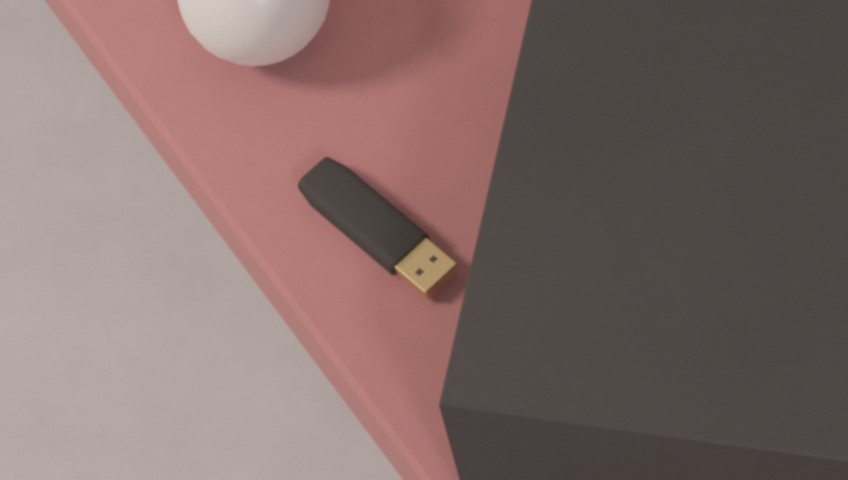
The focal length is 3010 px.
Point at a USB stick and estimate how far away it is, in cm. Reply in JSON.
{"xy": [376, 226], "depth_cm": 81.4}
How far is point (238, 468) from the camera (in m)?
1.506
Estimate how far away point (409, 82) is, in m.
0.844
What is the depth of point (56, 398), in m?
1.538
